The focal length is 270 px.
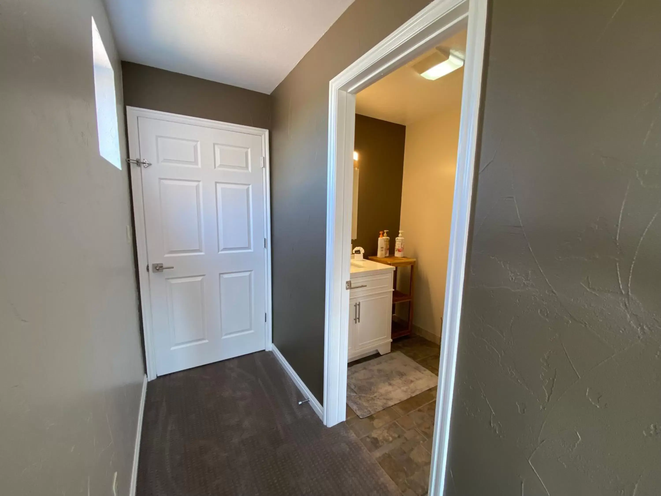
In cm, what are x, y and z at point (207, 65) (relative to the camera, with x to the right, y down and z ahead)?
(-85, -126, 185)

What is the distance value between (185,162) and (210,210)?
1.32 feet

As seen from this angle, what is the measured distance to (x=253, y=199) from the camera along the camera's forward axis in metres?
2.33

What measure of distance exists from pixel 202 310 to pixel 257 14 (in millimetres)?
2064

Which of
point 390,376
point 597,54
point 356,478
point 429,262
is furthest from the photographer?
point 429,262

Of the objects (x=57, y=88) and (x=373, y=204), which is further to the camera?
(x=373, y=204)

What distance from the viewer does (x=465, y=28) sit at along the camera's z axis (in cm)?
88

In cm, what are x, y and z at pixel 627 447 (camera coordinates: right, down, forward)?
(62, 42, 56)

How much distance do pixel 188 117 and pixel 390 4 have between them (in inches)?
63.6

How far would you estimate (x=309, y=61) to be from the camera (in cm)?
168

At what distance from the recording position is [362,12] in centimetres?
123

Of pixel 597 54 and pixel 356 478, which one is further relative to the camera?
pixel 356 478

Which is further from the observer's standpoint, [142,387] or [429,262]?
[429,262]

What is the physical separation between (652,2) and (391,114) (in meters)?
2.38

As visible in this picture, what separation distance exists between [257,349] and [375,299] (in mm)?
1226

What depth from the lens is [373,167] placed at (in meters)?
2.91

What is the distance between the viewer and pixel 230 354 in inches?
96.0

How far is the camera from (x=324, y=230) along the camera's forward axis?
5.27ft

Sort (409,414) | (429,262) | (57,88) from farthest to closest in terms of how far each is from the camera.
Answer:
(429,262), (409,414), (57,88)

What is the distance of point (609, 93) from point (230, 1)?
1.54 meters

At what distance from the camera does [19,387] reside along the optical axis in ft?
1.43

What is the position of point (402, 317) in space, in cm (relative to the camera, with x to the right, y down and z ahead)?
(86, 82, 317)

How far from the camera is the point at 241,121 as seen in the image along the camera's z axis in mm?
2211
